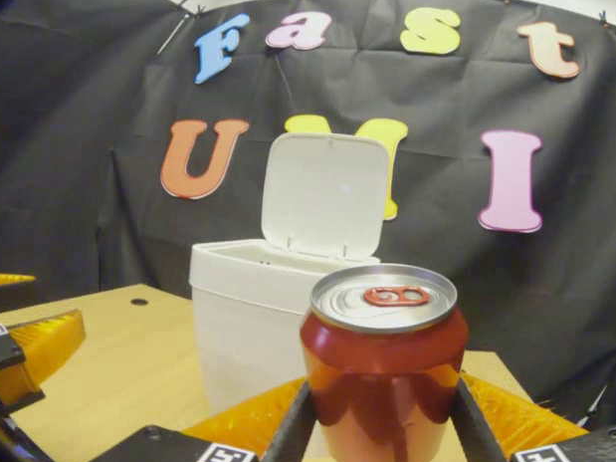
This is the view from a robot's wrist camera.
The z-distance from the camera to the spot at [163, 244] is nine hundred eighty-six millimetres.
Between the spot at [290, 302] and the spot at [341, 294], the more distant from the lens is the spot at [290, 302].
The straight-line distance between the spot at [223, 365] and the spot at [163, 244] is seven hundred sixty-nine millimetres.
